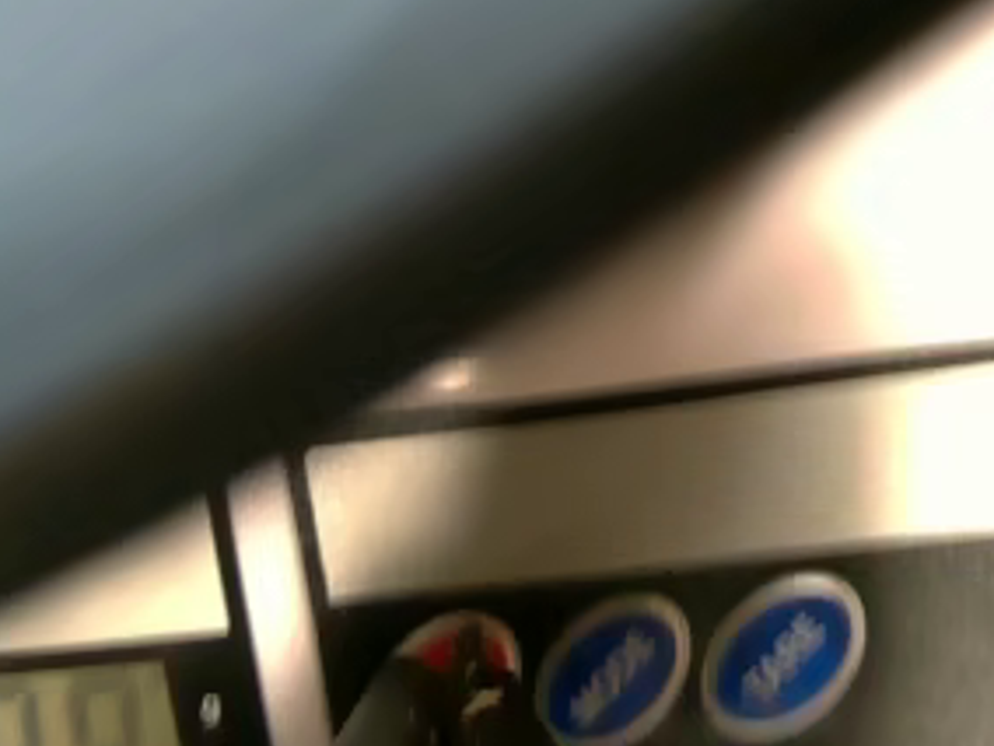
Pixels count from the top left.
Q1. Not the length, the width: how wide is the TARE button located at 789,635, in centimeters? A rough figure will do.
A1. I'd put it at 1 cm.

Q2. How far is the white scale located at 852,387 located from the TARE button located at 789,635, in centimeters? A rough figure will do.
A2. The distance is about 2 cm.

Q3. Work out how far the TARE button located at 789,635 is from the camera's viewpoint. (Unit: centimeters) A rough figure will do.
A3. It's about 9 cm away.

